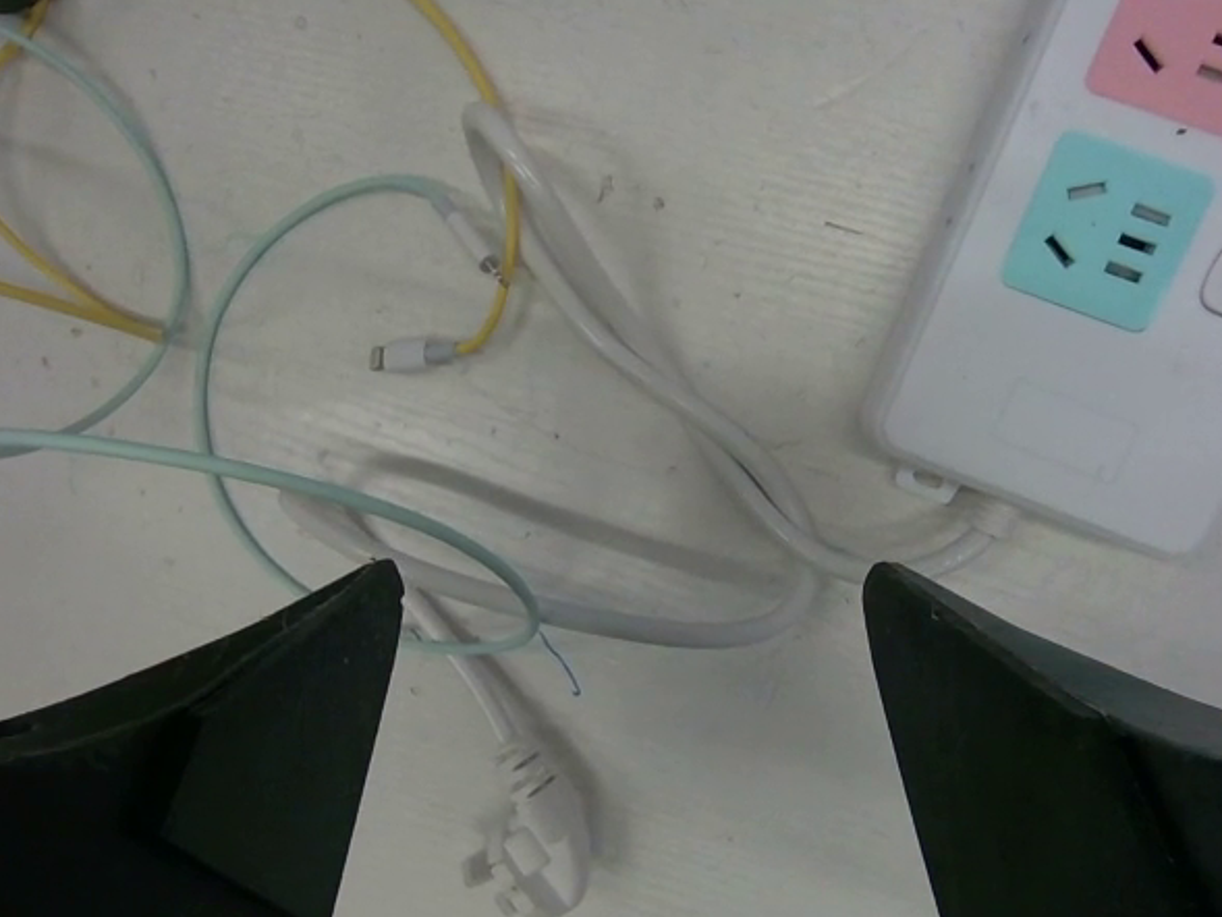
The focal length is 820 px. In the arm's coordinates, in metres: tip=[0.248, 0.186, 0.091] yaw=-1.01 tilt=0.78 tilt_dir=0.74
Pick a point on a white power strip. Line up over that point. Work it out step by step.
White power strip: at (1086, 359)
Spot straight below the gripper: (685, 517)
Gap right in the picture ≈ 0.093 m
Gap up in the picture ≈ 0.042 m
Picture right, in the arm's axes = (cos(yaw), sin(yaw)) = (cos(-1.01), sin(-1.01)) = (0.532, -0.847)
Picture up, in the arm's axes = (-sin(yaw), cos(yaw)) = (0.847, 0.532)
Move = gap right × picture right + gap up × picture up = 0.093 × (0.532, -0.847) + 0.042 × (0.847, 0.532) = (0.085, -0.056) m
Target = tip + move = (0.248, 0.186) + (0.085, -0.056) = (0.333, 0.130) m
Length of the move = √(0.085² + (-0.056)²) = 0.102 m
Lined up already (within 0.02 m)? 0.102 ≥ 0.02, so no
